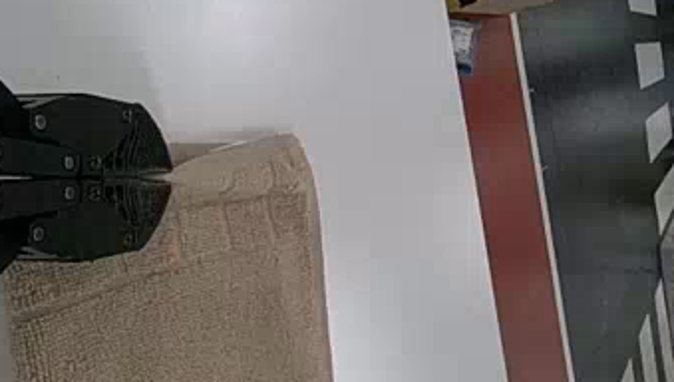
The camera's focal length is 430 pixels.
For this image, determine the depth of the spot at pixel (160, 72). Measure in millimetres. It's roughly 227 millimetres from the lens.
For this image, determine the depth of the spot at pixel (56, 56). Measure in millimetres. It's roughly 191 millimetres from the lens.
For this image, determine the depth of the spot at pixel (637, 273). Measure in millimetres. It's roughly 4733 millimetres from the lens.
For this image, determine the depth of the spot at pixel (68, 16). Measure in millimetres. It's roughly 196 millimetres from the lens.
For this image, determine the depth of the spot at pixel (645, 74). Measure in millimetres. It's roughly 5750 millimetres from the lens.
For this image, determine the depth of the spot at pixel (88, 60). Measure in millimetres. It's roughly 202 millimetres from the lens.
